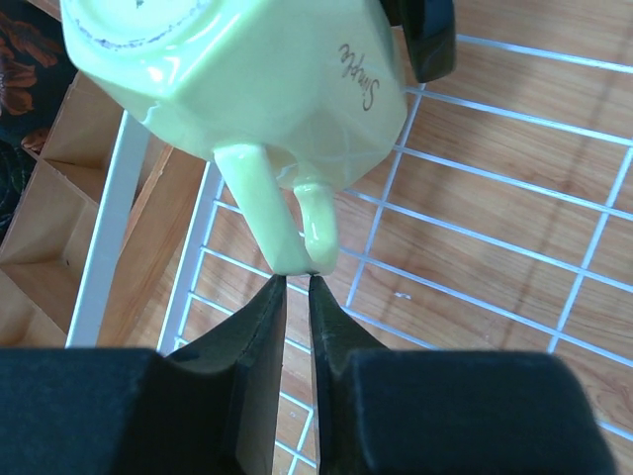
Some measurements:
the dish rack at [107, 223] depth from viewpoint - 15.0 cm
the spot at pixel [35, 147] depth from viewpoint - 24.4 cm
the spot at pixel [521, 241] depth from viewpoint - 19.7 cm
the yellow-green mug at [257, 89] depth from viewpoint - 9.2 cm
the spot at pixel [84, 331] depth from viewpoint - 15.6 cm
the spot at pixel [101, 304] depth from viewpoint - 15.8 cm
